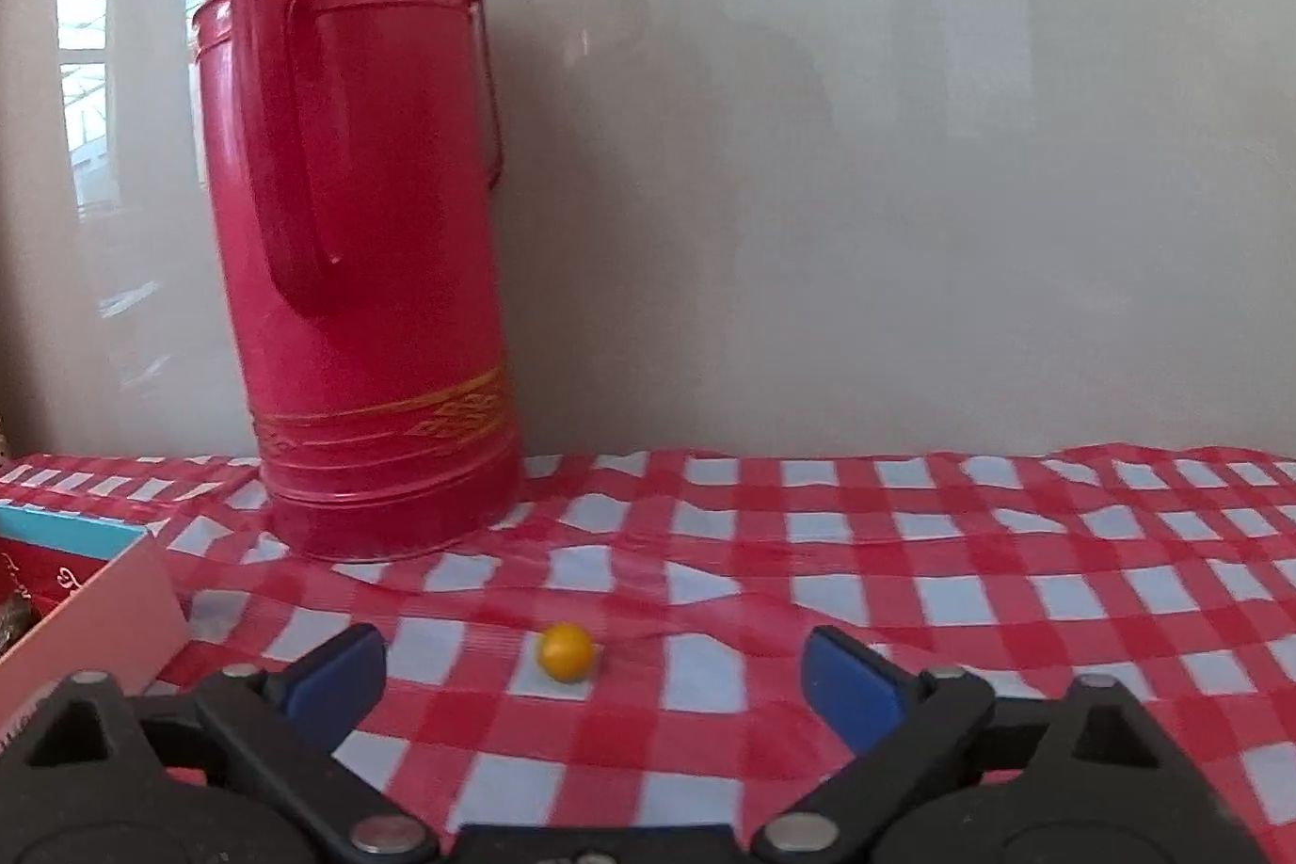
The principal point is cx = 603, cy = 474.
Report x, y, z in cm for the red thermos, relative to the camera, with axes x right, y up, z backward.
[-9.7, 9.3, -28.1]
